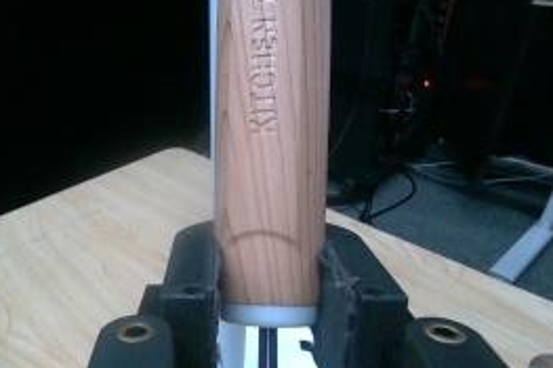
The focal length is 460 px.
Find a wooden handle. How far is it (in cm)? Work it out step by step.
Position in the image: (272, 97)
Edges: (217, 155), (326, 155)
Size in the image = 326 - 217 = 109 px
Real size ≈ 2.4 cm
Distance from the camera = focal length · real size / size in the image = 460 · 2.4 / 109 = 10.1 cm
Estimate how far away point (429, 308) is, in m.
0.399
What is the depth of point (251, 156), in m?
0.094
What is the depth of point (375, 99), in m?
1.566
